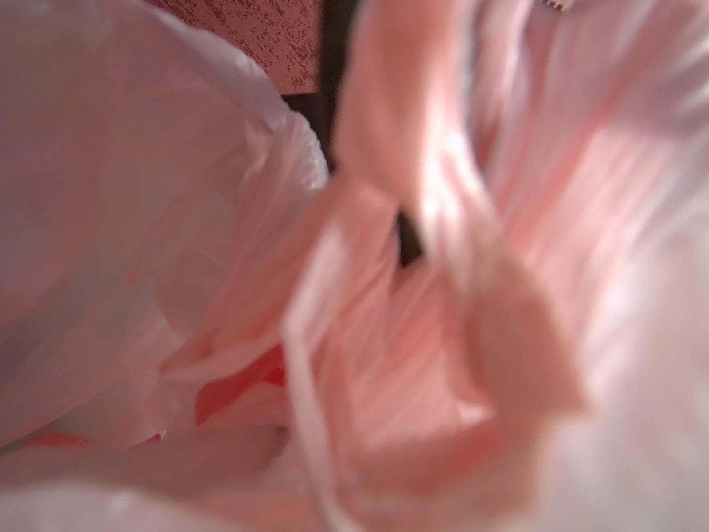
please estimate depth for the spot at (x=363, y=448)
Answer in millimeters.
About 57 millimeters.
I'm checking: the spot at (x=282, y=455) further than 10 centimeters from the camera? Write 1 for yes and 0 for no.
0
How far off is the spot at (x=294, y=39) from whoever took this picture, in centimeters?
53.7 centimeters or so.
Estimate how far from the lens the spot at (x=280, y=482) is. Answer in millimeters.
70 millimeters or so.
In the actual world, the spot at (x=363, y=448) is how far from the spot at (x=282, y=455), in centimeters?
Approximately 3.1 centimeters.
